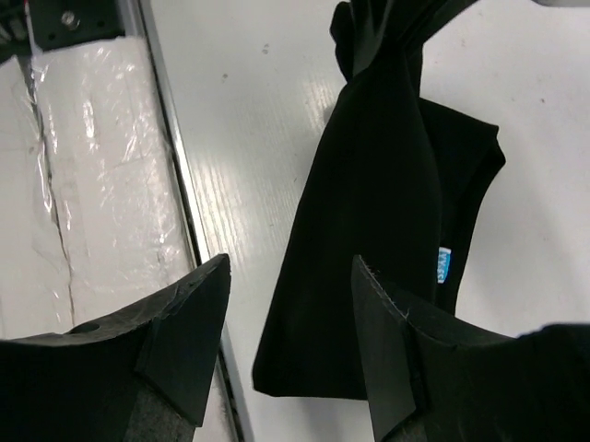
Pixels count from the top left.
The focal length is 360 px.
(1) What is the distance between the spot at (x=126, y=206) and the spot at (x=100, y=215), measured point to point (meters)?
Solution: Just about 0.021 meters.
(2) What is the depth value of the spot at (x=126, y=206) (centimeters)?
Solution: It's 27.0 centimeters away.
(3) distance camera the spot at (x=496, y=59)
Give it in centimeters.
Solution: The spot at (x=496, y=59) sits about 28.7 centimeters away.
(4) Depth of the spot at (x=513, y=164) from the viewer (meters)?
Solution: 0.271 meters.
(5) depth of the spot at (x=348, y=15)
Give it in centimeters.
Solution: It's 20.5 centimeters away.
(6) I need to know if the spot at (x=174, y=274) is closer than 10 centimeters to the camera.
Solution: no
